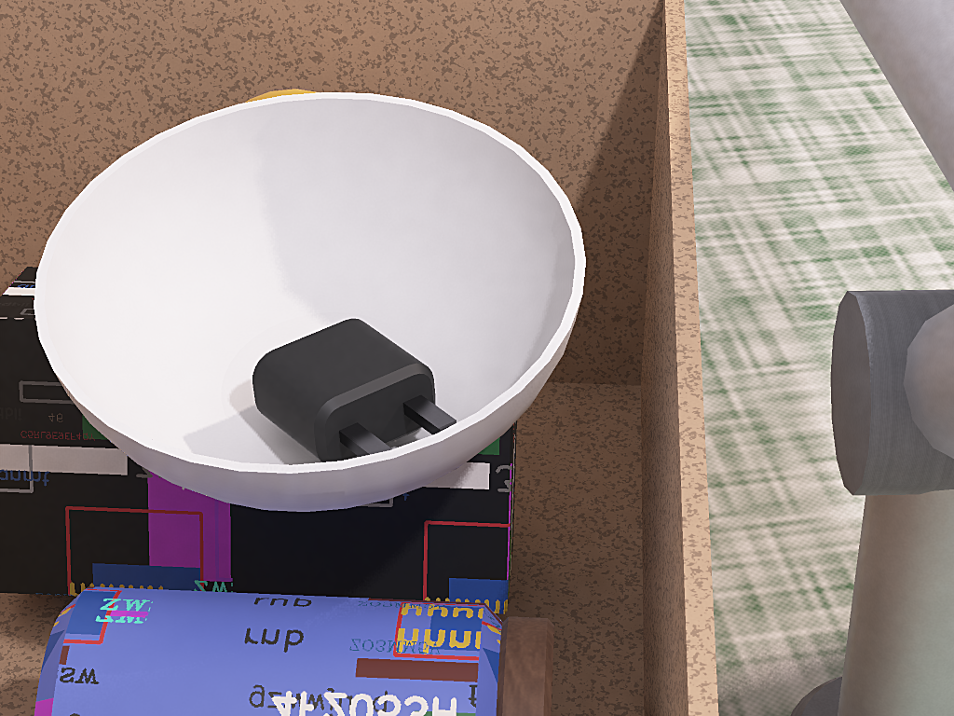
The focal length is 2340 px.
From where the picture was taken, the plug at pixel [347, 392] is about 26.1 inches away.
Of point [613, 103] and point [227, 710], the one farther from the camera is point [613, 103].
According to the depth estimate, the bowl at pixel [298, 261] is 29.2 inches from the camera.
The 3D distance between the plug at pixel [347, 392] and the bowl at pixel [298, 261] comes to 3.5 inches.
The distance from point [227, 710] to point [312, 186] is 7.4 inches.
